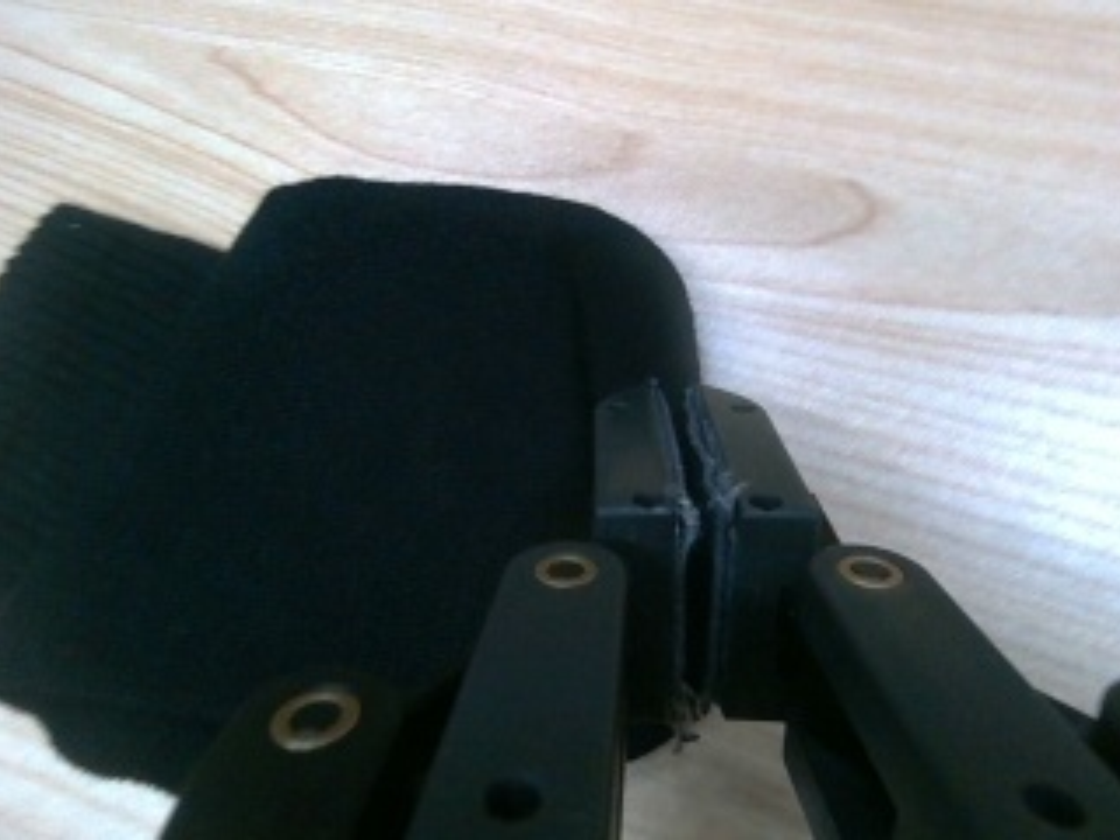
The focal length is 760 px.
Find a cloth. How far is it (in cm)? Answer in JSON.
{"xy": [246, 446], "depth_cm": 10.7}
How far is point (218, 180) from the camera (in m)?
0.151
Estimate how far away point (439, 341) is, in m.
0.111
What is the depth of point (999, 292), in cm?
11.5
